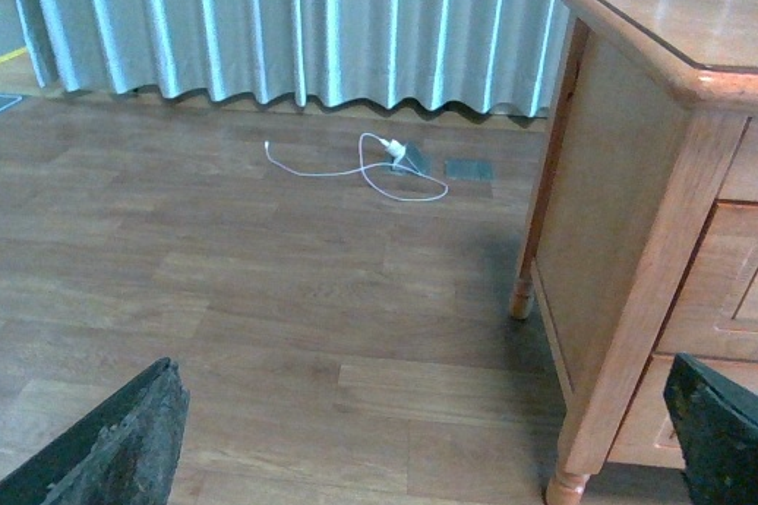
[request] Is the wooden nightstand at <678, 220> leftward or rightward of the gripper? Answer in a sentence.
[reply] Compared with the jaws, the wooden nightstand at <678, 220> is off to the right.
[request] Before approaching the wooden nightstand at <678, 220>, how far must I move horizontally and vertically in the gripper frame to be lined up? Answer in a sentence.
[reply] It's 0.231m to the right and 0.119m down in the gripper's frame.
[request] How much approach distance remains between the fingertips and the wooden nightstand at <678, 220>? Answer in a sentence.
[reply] Counting only the direction the gripper points, the wooden nightstand at <678, 220> is ahead of the jaw tips by 0.318m.
